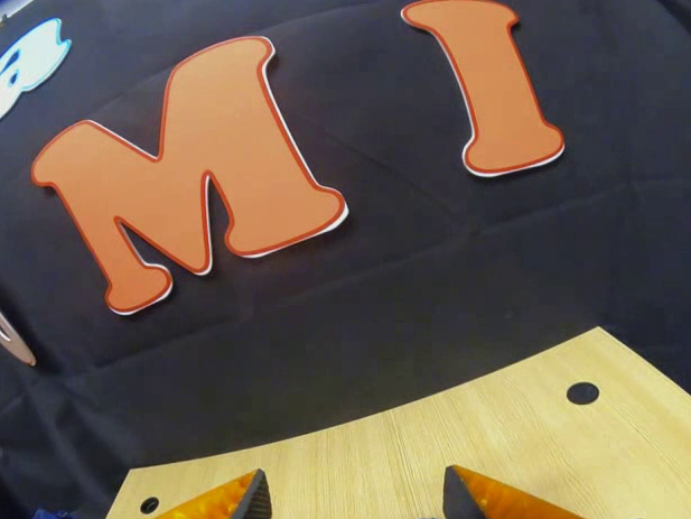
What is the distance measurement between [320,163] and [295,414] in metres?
0.42

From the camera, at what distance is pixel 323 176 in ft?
1.21

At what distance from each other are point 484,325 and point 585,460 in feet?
0.86

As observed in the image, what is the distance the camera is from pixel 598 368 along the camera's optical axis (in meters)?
0.46

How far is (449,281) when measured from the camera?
1.411 feet

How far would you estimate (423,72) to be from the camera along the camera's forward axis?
1.106 feet

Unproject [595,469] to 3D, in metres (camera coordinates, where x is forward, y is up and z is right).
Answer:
(0.290, -0.274, 0.318)

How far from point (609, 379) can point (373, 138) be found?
20.71 inches

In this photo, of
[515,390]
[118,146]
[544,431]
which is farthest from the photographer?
[515,390]

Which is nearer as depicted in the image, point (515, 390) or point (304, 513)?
point (304, 513)

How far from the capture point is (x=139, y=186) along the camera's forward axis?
34.6cm

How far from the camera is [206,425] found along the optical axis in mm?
500

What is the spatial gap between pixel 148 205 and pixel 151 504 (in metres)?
0.63

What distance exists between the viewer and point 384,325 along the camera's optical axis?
44.6cm

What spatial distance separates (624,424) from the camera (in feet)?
1.09

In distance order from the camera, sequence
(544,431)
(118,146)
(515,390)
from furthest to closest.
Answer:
(515,390), (544,431), (118,146)

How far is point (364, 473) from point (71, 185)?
59.6cm

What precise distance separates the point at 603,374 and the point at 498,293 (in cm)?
25.9

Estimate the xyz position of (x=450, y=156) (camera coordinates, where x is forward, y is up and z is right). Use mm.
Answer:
(371, 133, 114)

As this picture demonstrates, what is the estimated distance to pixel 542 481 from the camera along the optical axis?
1.018 ft

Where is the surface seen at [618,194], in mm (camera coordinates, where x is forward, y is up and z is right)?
(410, 131, 396)

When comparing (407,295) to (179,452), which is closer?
(407,295)

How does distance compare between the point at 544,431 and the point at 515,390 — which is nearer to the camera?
the point at 544,431
